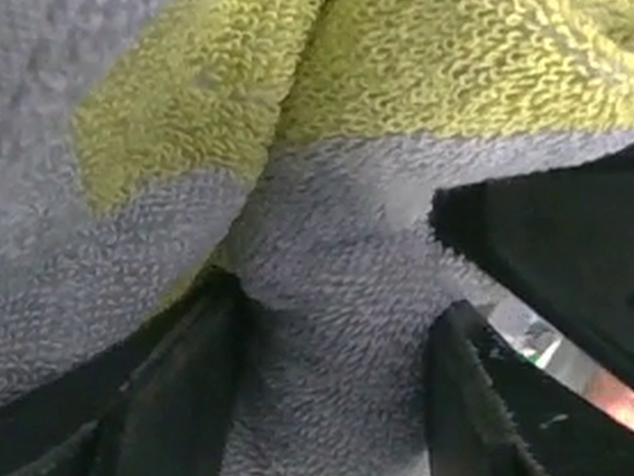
How much distance separates the camera from the spot at pixel (5, 385)?
A: 6.4 inches B: 4.0 inches C: 2.5 inches D: 1.6 inches
B
Give the range difference of the spot at pixel (589, 218) relative to the spot at pixel (392, 30).
A: 1.9 inches B: 1.0 inches
B
What's the camera's distance to the spot at pixel (342, 90)?
A: 10.5 inches B: 16.5 inches C: 6.7 inches D: 4.2 inches
D
What depth does the camera see the spot at pixel (323, 179) at?
A: 4.5 inches B: 7.3 inches C: 1.8 inches D: 2.8 inches
A
depth from camera for the spot at pixel (202, 195)
A: 4.2 inches B: 7.3 inches C: 12.8 inches D: 2.4 inches
A
